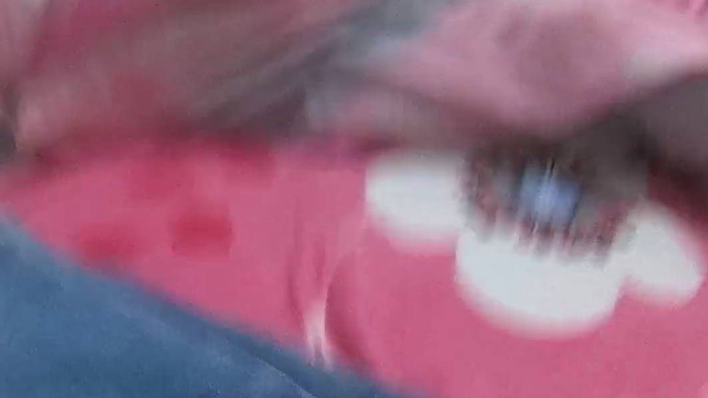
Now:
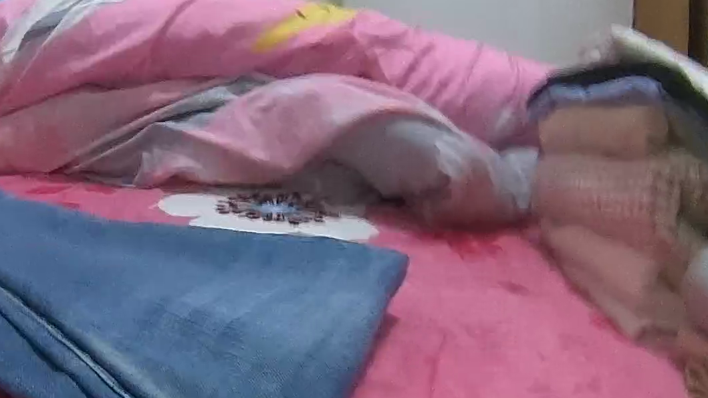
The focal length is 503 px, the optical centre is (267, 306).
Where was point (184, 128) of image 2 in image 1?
[375, 66]
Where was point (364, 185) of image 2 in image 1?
[641, 146]
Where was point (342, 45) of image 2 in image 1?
out of view
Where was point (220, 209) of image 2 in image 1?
[479, 221]
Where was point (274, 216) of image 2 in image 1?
[565, 234]
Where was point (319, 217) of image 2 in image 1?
[618, 225]
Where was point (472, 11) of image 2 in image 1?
out of view
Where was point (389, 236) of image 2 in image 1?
out of view
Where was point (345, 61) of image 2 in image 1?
out of view
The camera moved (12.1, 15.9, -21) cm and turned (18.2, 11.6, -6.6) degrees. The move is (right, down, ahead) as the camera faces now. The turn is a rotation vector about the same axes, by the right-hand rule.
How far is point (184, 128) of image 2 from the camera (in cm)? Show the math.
Match in image 1: (375, 66)
Lens distortion: too large to triangulate
Estimated depth ≈ 58.2 cm
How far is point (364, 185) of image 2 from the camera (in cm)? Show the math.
Match in image 1: (641, 146)
Lens distortion: too large to triangulate
Estimated depth ≈ 58.9 cm
